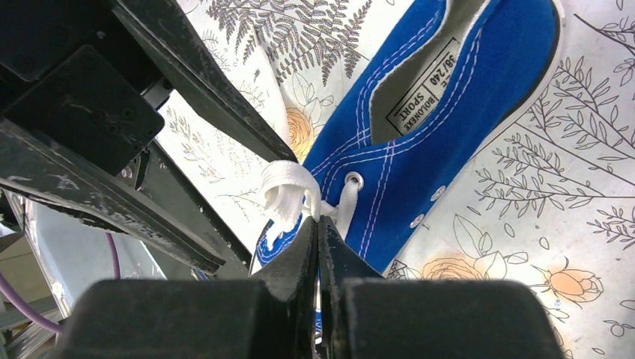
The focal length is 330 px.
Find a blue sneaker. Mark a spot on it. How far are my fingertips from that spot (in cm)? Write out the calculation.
Where the fingertips would meet: pixel (318, 223), depth ≈ 14.9 cm
Blue sneaker: pixel (457, 69), depth ≈ 10.4 cm
Ahead = object depth − fingertip depth = 10.4 − 14.9 = -4.5 cm
Right of the fingertips ≈ 4.5 cm
Down from the fingertips ≈ -5.5 cm
Distance = √(ahead² + right² + down²) = √((-4.5)² + 4.5² + (-5.5)²) = 8.4 cm
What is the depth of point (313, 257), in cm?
10.0
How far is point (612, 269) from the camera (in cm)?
14.1
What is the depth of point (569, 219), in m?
0.147
